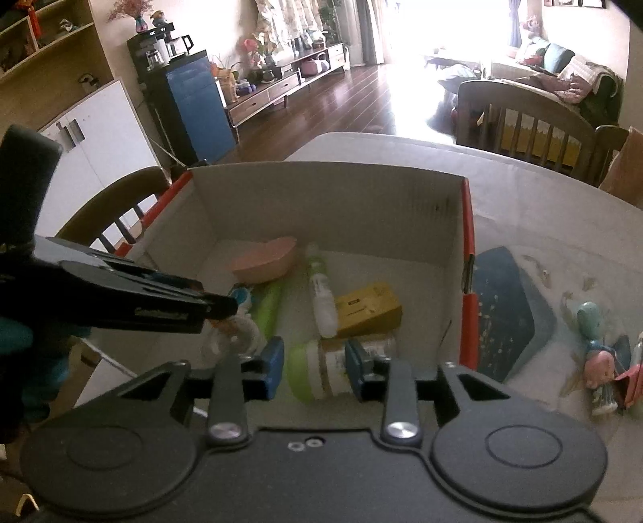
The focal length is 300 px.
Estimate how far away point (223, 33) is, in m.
2.032
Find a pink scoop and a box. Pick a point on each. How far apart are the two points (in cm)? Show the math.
Pink scoop: pixel (266, 262), depth ≈ 28.5 cm
Box: pixel (396, 225), depth ≈ 27.0 cm
Difference across the image ≈ 12.7 cm
Depth difference = 28.5 - 27.0 = 1.5 cm
Distance = √(difference across the image² + depth difference²) = √(12.7² + 1.5²) = 12.8 cm
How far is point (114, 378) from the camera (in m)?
0.267
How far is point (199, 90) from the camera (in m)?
1.740
